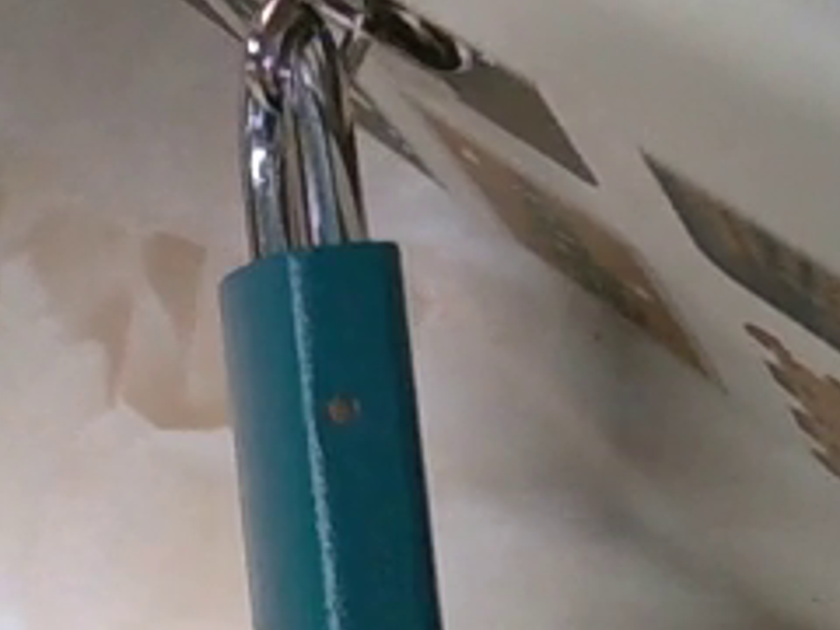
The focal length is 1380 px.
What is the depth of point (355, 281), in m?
0.082
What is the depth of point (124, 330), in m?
0.158
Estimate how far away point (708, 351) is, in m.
0.107
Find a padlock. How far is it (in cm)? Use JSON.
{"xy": [337, 526], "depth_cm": 8.0}
